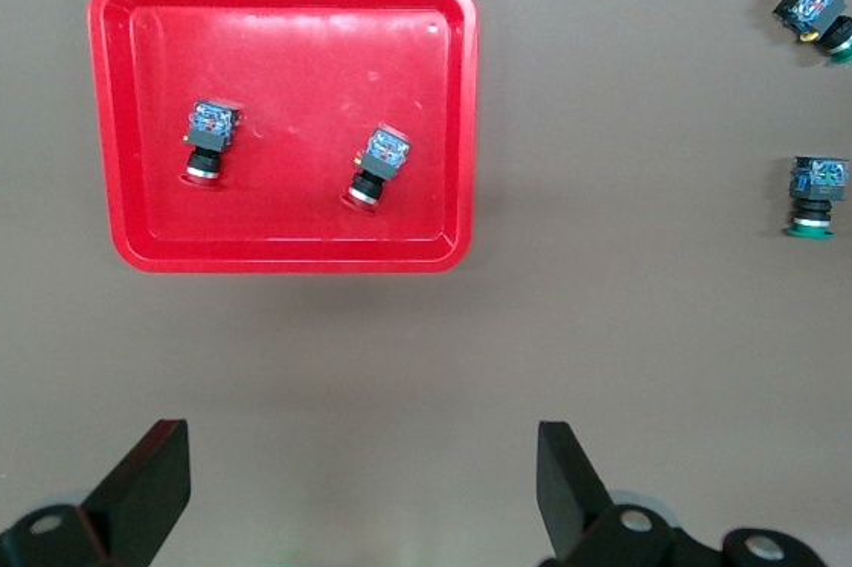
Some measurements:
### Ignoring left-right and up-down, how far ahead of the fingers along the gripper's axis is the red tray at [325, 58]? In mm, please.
About 388 mm along the axis.

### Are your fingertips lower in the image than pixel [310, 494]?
No.

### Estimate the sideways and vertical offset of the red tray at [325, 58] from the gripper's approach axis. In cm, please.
It's 6 cm to the left and 17 cm up.

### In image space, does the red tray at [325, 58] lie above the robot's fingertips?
Yes.

